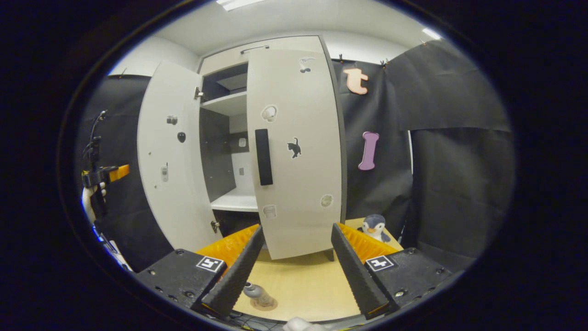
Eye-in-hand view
Question: I'd like the distance from the camera to the spot at pixel (x=317, y=183). Give it in centimeters. Round it. Return JSON.
Answer: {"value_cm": 41}

Question: depth check: the spot at pixel (x=230, y=161) beyond the spot at pixel (x=206, y=237)? Return JSON.
Answer: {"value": true}

Question: How far into the scene is the spot at pixel (x=203, y=147), counting from the camera (centimeters)? Round it. Return JSON.
Answer: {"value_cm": 49}

Question: which is deeper the spot at pixel (x=318, y=122) or the spot at pixel (x=365, y=244)
Return JSON.
Answer: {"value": "spot at pixel (x=318, y=122)"}

Question: Estimate, in the real 3D scene, the distance from the spot at pixel (x=206, y=237) to the spot at pixel (x=318, y=122). Give it in centimeters. Round it. Return JSON.
Answer: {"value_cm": 60}

Question: Estimate the distance between the camera and the spot at pixel (x=332, y=255). Give it in centimeters. Round it. Return JSON.
Answer: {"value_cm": 52}

